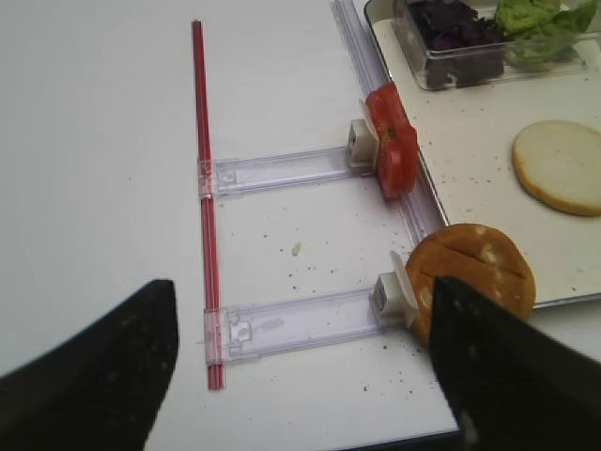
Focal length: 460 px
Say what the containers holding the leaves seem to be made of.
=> They seem to be made of clear plastic.
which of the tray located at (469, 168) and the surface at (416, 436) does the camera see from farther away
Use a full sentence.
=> Of the tray located at (469, 168) and the surface at (416, 436), the more distant from the viewpoint is the tray located at (469, 168).
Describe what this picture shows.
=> A white work surface holds two clear plastic strips with white end blocks, a thin red rod and a red object, beside a pale board with a brown bun-like round, a pale round slice and clear containers of leafy greens, with dark gripper parts blurred at the bottom.
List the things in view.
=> Red rod, clear strips, white blocks, red object, brown bun-like round, pale round slice, pale board, clear containers, purple and green leaves, gripper parts
